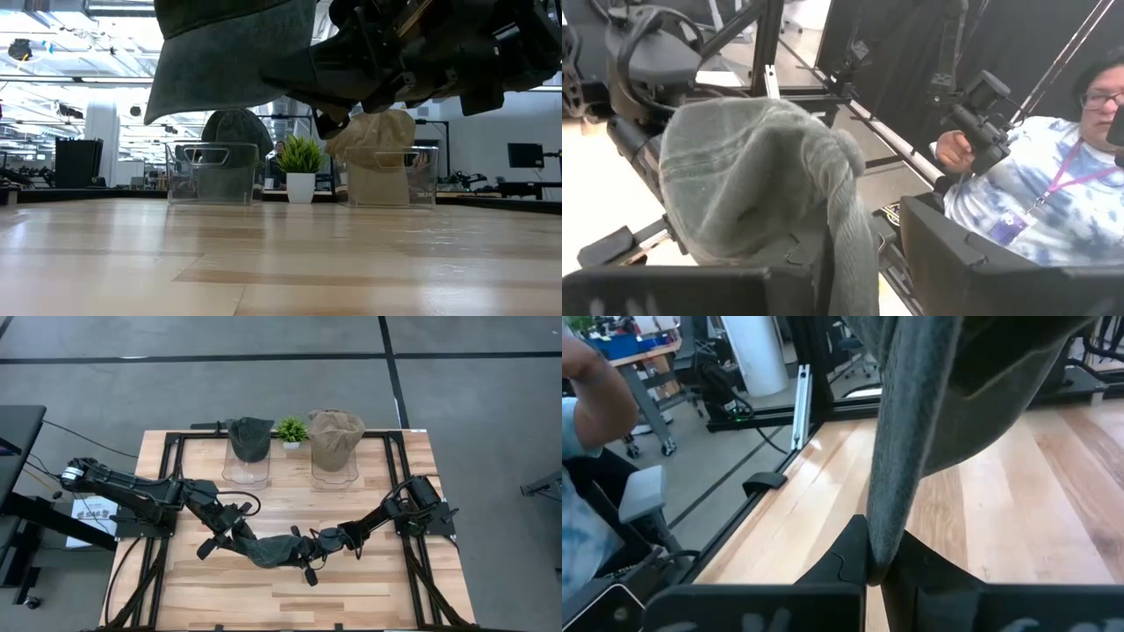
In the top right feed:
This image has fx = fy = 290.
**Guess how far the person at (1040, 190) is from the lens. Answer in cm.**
68.8cm

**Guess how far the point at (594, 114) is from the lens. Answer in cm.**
26.8cm

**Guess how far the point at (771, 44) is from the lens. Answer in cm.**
58.9cm

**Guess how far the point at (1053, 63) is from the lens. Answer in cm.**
151.7cm

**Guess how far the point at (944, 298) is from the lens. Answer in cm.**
7.0cm

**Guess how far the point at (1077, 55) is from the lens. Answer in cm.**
147.4cm

